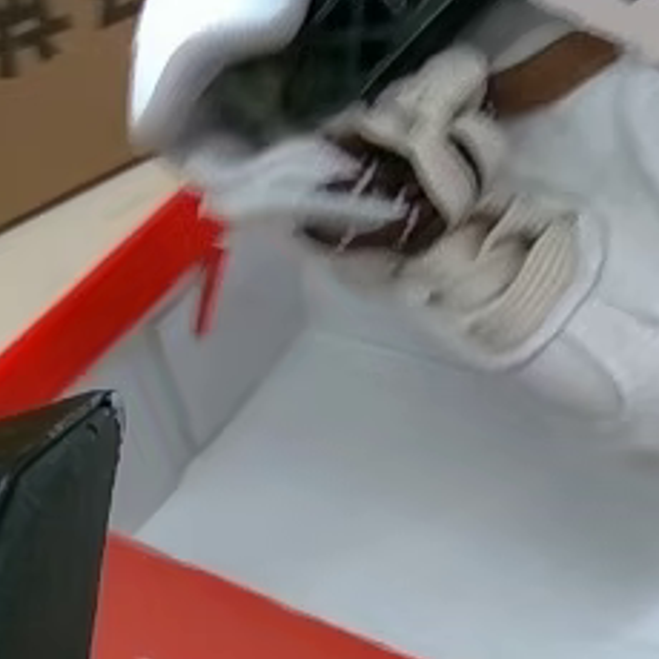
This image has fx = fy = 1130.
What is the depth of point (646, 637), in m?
0.27
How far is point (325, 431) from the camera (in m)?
0.34
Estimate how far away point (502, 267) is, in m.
0.21
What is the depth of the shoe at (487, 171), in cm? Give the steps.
True span ≈ 6.0 cm
Opposite edges: (408, 314), (570, 24)
Apparent span = √((570 − 408)² + (314 − 24)²) = 332 px
Depth = focal length × true span / apparent span = 1130 × 6.0 / 332 = 20.4 cm
